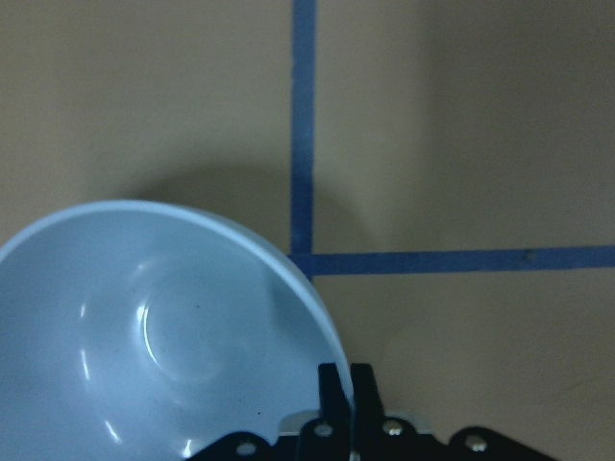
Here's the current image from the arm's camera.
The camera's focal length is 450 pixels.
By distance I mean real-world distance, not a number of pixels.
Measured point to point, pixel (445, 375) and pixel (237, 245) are 0.11 m apart.
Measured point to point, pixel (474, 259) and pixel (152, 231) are 0.14 m apart.
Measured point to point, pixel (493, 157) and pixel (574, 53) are 0.05 m apart.
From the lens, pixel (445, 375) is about 0.21 m away.
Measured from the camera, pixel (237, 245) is 0.18 m away.
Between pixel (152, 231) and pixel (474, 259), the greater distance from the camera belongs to pixel (474, 259).
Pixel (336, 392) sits 0.14 m from the camera.
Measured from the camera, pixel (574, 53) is 0.18 m away.
